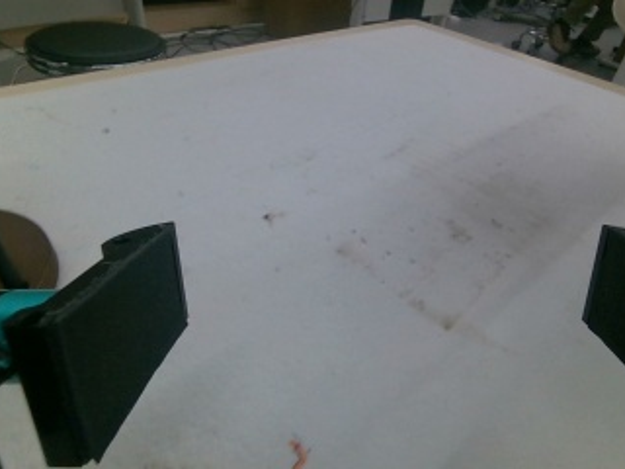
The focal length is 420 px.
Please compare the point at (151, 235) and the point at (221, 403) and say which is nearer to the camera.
The point at (151, 235)
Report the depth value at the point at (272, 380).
17.1 cm
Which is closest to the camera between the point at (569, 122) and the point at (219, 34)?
The point at (569, 122)
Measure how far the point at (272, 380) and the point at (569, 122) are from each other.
40.2 cm
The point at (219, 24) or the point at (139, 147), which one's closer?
The point at (139, 147)
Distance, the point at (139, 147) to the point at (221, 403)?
20.4 cm
